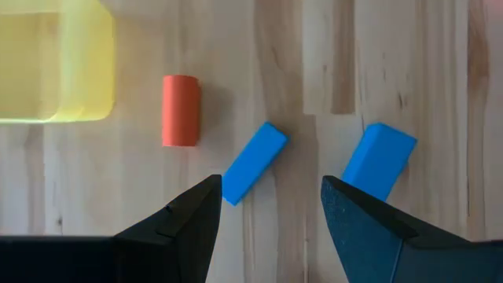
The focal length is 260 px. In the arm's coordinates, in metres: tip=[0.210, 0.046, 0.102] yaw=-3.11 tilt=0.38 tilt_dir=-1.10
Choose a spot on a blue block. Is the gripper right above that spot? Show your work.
Blue block: pixel (268, 141)
Going straight down, the gripper lands at: (287, 165)
Error right in the picture ≈ -0.015 m
Error up in the picture ≈ 0.020 m
Picture right, in the arm's axes = (cos(yaw), sin(yaw)) = (cos(-3.11), sin(-3.11)) = (-1.000, -0.032)
Picture up, in the arm's axes = (-sin(yaw), cos(yaw)) = (0.032, -1.000)
Move = error right * picture right + error up * picture up = -0.015 * (-1.000, -0.032) + 0.020 * (0.032, -1.000) = (0.016, -0.020) m
Target = tip + move = (0.210, 0.046) + (0.016, -0.020) = (0.226, 0.026) m
Length of the move = sqrt(0.016^2 + (-0.020)^2) = 0.026 m
Lined up (within 0.02 m)? 0.026 >= 0.02, so no
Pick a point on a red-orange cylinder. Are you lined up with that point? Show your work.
Red-orange cylinder: pixel (182, 90)
Going straight down, the gripper lands at: (287, 165)
Error right in the picture ≈ -0.085 m
Error up in the picture ≈ 0.064 m
Picture right, in the arm's axes = (cos(yaw), sin(yaw)) = (cos(-3.11), sin(-3.11)) = (-1.000, -0.032)
Picture up, in the arm's axes = (-sin(yaw), cos(yaw)) = (0.032, -1.000)
Move = error right * picture right + error up * picture up = -0.085 * (-1.000, -0.032) + 0.064 * (0.032, -1.000) = (0.087, -0.061) m
Target = tip + move = (0.210, 0.046) + (0.087, -0.061) = (0.297, -0.015) m
Length of the move = sqrt(0.087^2 + (-0.061)^2) = 0.106 m
Lined up (within 0.02 m)? 0.106 >= 0.02, so no
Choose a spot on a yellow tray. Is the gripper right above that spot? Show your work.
Yellow tray: pixel (56, 31)
Going straight down, the gripper lands at: (287, 165)
Error right in the picture ≈ -0.229 m
Error up in the picture ≈ 0.132 m
Picture right, in the arm's axes = (cos(yaw), sin(yaw)) = (cos(-3.11), sin(-3.11)) = (-1.000, -0.032)
Picture up, in the arm's axes = (-sin(yaw), cos(yaw)) = (0.032, -1.000)
Move = error right * picture right + error up * picture up = -0.229 * (-1.000, -0.032) + 0.132 * (0.032, -1.000) = (0.233, -0.125) m
Target = tip + move = (0.210, 0.046) + (0.233, -0.125) = (0.443, -0.079) m
Length of the move = sqrt(0.233^2 + (-0.125)^2) = 0.264 m
Lined up (within 0.02 m)? 0.264 >= 0.02, so no
